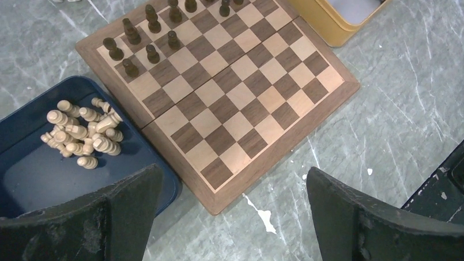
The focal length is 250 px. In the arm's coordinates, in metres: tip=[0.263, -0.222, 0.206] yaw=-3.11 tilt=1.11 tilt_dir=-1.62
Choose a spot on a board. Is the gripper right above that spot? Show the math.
Board: pixel (238, 91)
Spot straight below the gripper: (217, 182)
Error right in the picture ≈ 0.024 m
Error up in the picture ≈ 0.122 m
Picture right, in the arm's axes = (cos(yaw), sin(yaw)) = (cos(-3.11), sin(-3.11)) = (-1.000, -0.032)
Picture up, in the arm's axes = (-sin(yaw), cos(yaw)) = (0.032, -1.000)
Move = error right * picture right + error up * picture up = 0.024 * (-1.000, -0.032) + 0.122 * (0.032, -1.000) = (-0.020, -0.123) m
Goal = tip + move = (0.263, -0.222) + (-0.020, -0.123) = (0.243, -0.345) m
Length of the move = sqrt((-0.020)^2 + (-0.123)^2) = 0.125 m
Lined up (within 0.02 m)? 0.125 >= 0.02, so no
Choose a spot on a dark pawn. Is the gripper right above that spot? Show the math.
Dark pawn: pixel (116, 53)
Spot straight below the gripper: (217, 182)
Error right in the picture ≈ -0.135 m
Error up in the picture ≈ 0.158 m
Picture right, in the arm's axes = (cos(yaw), sin(yaw)) = (cos(-3.11), sin(-3.11)) = (-1.000, -0.032)
Picture up, in the arm's axes = (-sin(yaw), cos(yaw)) = (0.032, -1.000)
Move = error right * picture right + error up * picture up = -0.135 * (-1.000, -0.032) + 0.158 * (0.032, -1.000) = (0.140, -0.154) m
Goal = tip + move = (0.263, -0.222) + (0.140, -0.154) = (0.403, -0.376) m
Length of the move = sqrt(0.140^2 + (-0.154)^2) = 0.208 m
Lined up (within 0.02 m)? 0.208 >= 0.02, so no
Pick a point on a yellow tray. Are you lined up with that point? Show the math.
Yellow tray: pixel (336, 17)
Spot straight below the gripper: (217, 182)
Error right in the picture ≈ 0.162 m
Error up in the picture ≈ 0.236 m
Picture right, in the arm's axes = (cos(yaw), sin(yaw)) = (cos(-3.11), sin(-3.11)) = (-1.000, -0.032)
Picture up, in the arm's axes = (-sin(yaw), cos(yaw)) = (0.032, -1.000)
Move = error right * picture right + error up * picture up = 0.162 * (-1.000, -0.032) + 0.236 * (0.032, -1.000) = (-0.154, -0.241) m
Goal = tip + move = (0.263, -0.222) + (-0.154, -0.241) = (0.109, -0.463) m
Length of the move = sqrt((-0.154)^2 + (-0.241)^2) = 0.286 m
Lined up (within 0.02 m)? 0.286 >= 0.02, so no
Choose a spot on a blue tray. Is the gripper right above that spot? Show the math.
Blue tray: pixel (45, 180)
Spot straight below the gripper: (217, 182)
Error right in the picture ≈ -0.214 m
Error up in the picture ≈ 0.000 m
Picture right, in the arm's axes = (cos(yaw), sin(yaw)) = (cos(-3.11), sin(-3.11)) = (-1.000, -0.032)
Picture up, in the arm's axes = (-sin(yaw), cos(yaw)) = (0.032, -1.000)
Move = error right * picture right + error up * picture up = -0.214 * (-1.000, -0.032) + 0.000 * (0.032, -1.000) = (0.214, 0.007) m
Goal = tip + move = (0.263, -0.222) + (0.214, 0.007) = (0.477, -0.215) m
Length of the move = sqrt(0.214^2 + 0.007^2) = 0.214 m
Lined up (within 0.02 m)? 0.214 >= 0.02, so no
